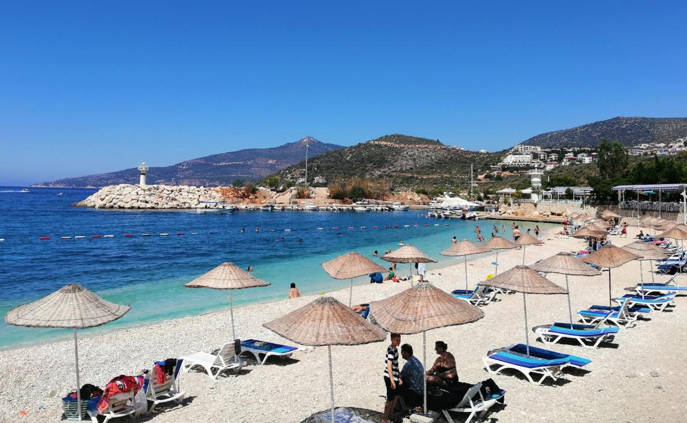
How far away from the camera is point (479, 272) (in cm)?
2016

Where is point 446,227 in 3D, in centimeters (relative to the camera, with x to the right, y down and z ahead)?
(1176, 186, 5166)

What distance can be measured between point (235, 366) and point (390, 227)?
43698 millimetres

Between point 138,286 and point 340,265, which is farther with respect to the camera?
point 138,286

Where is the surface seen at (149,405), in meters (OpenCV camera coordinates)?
(-2.69, 2.70, 6.33)

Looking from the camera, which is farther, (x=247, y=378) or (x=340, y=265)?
(x=340, y=265)

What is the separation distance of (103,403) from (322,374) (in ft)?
10.8

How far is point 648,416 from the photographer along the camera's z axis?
572 centimetres

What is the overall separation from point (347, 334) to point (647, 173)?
5271cm

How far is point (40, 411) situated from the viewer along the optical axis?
6.59 metres

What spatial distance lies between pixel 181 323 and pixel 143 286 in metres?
7.99

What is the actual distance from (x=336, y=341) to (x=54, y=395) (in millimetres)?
5007

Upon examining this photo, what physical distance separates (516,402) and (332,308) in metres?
3.22

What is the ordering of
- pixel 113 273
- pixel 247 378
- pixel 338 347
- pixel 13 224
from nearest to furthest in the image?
pixel 247 378, pixel 338 347, pixel 113 273, pixel 13 224

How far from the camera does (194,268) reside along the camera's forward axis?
2363cm

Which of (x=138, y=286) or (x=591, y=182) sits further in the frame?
(x=591, y=182)

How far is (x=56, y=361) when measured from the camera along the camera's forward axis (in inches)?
354

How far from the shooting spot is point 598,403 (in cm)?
618

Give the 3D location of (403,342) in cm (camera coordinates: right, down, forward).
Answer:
(128, 276, 958)

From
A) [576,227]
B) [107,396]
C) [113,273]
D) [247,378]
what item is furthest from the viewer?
[576,227]

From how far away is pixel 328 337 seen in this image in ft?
15.6

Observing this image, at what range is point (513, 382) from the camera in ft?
23.1

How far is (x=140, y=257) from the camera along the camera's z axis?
2725 centimetres
